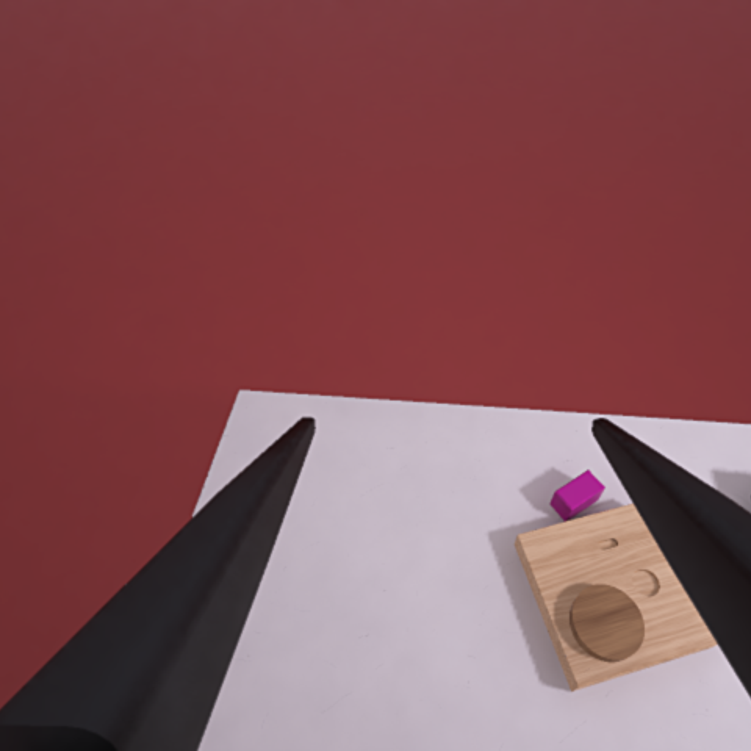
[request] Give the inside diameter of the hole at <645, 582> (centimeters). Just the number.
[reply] 2.1
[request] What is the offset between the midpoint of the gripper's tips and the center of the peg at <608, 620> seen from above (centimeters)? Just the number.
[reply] 12.5
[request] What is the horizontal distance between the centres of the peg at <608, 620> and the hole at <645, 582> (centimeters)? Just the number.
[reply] 5.0
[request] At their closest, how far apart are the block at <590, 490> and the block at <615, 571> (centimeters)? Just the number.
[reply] 0.6
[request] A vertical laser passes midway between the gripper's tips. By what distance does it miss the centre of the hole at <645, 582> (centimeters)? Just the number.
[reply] 17.0
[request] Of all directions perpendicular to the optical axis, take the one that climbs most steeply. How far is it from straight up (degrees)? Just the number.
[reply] 52
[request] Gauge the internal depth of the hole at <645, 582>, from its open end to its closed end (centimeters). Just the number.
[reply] 0.4
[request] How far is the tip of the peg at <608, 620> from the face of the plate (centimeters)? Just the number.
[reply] 1.2
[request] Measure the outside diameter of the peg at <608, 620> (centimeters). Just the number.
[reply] 5.2
